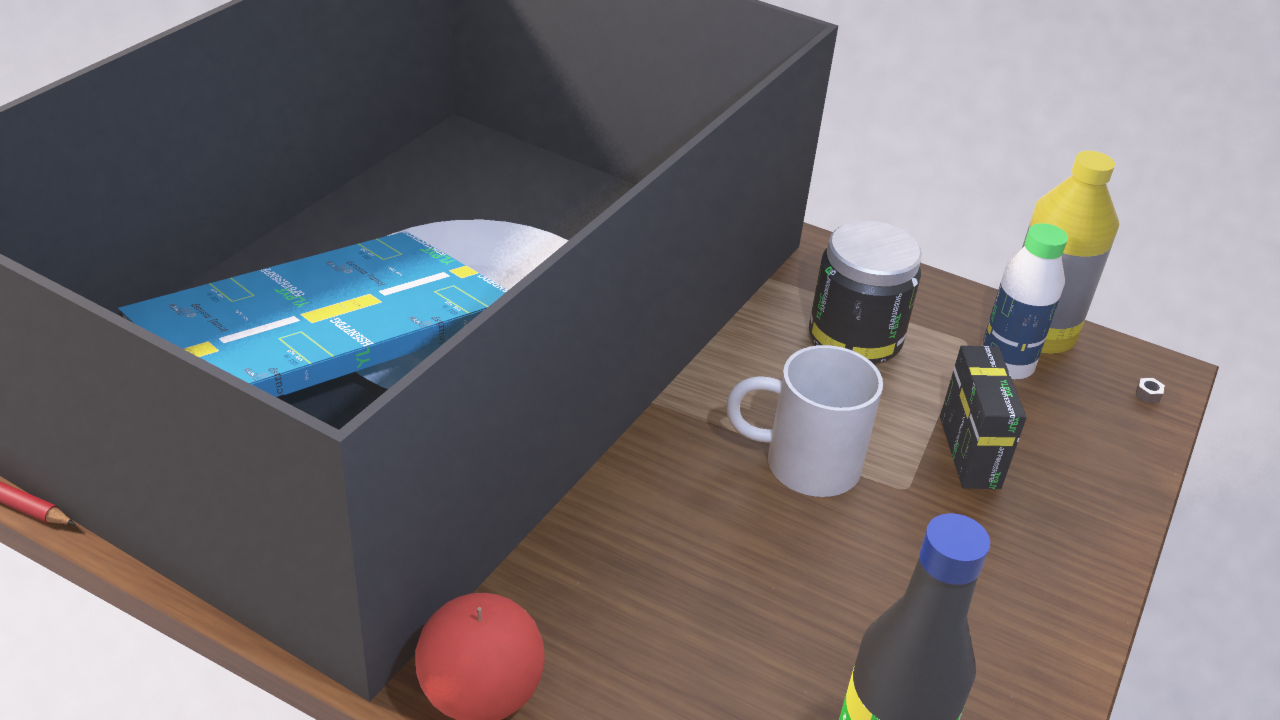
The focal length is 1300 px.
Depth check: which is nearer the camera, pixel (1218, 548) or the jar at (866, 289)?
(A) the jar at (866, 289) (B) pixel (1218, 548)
(A)
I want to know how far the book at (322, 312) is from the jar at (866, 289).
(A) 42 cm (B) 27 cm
(A)
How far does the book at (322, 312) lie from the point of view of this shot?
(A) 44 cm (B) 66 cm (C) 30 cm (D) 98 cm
(D)
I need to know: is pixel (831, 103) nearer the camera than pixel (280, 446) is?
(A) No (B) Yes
(A)
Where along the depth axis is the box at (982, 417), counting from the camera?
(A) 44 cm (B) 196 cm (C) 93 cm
(C)
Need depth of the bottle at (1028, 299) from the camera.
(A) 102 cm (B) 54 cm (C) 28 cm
(A)
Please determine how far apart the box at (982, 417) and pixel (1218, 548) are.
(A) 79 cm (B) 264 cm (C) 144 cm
(C)
